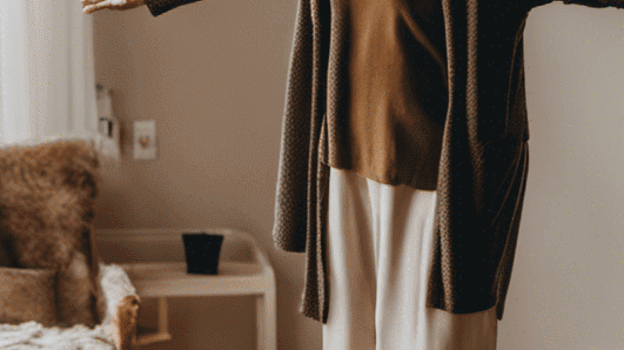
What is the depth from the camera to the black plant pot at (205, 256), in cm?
362.5
